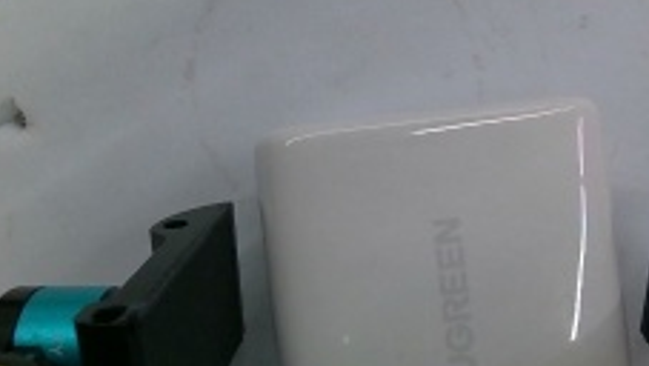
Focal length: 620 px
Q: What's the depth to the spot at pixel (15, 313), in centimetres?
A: Approx. 7.7 centimetres.
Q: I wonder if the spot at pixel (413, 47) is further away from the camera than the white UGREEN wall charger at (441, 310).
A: Yes.
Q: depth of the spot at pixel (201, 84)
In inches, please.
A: Approx. 4.3 inches.
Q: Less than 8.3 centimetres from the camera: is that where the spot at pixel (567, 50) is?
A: No.
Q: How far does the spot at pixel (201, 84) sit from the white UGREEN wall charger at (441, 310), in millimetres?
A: Approx. 59 millimetres.
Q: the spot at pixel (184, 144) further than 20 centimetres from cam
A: No.
